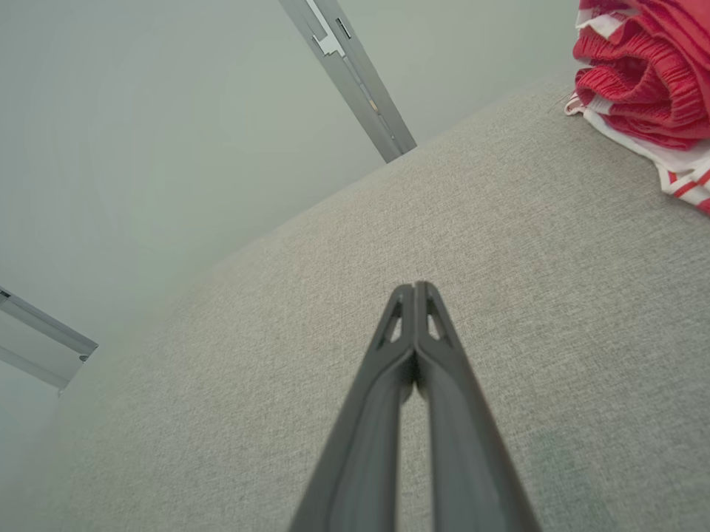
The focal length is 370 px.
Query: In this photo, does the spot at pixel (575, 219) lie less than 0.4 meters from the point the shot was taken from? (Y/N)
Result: Y
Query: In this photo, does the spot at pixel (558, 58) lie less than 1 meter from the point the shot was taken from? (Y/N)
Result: Y
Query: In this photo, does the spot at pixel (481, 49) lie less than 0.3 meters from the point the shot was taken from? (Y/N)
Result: N
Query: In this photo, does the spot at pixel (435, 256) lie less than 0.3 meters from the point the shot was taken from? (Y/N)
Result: Y
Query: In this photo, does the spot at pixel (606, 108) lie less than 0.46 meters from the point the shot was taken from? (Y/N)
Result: Y
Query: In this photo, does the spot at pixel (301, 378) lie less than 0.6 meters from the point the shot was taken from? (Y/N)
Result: Y
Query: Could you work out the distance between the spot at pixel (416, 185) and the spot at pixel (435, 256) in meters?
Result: 0.111 meters
